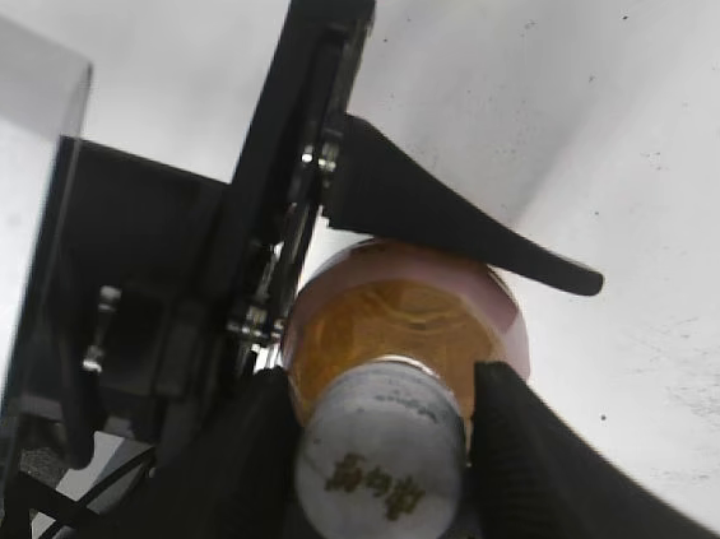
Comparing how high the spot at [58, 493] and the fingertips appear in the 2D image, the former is lower.
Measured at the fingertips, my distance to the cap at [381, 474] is 0.019 metres.
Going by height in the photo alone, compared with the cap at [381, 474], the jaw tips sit higher.
